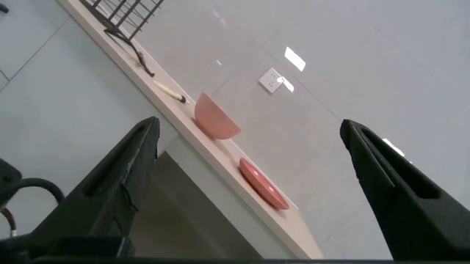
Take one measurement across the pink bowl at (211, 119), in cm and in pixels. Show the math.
True span ≈ 12.0 cm
Edge pixels: (196, 104), (229, 137)
Span in the image = sqrt((229 - 196)^2 + (137 - 104)^2) = 47 px
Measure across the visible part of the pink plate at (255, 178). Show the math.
True span ≈ 15.0 cm
Edge pixels: (239, 161), (284, 209)
Span in the image = sqrt((284 - 239)^2 + (209 - 161)^2) = 66 px
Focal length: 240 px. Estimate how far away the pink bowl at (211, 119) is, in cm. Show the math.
Depth = focal length * true span / span in the image = 240 * 12.0 / 47 = 61.3 cm
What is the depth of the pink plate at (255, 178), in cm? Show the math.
Depth = focal length * true span / span in the image = 240 * 15.0 / 66 = 54.5 cm
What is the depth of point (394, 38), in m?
1.023
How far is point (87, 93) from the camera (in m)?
0.546
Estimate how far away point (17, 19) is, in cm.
59.2
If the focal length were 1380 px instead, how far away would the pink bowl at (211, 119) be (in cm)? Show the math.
Depth = focal length * true span / span in the image = 1380 * 12.0 / 47 = 352.3 cm
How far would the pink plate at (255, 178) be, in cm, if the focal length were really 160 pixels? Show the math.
Depth = focal length * true span / span in the image = 160 * 15.0 / 66 = 36.4 cm
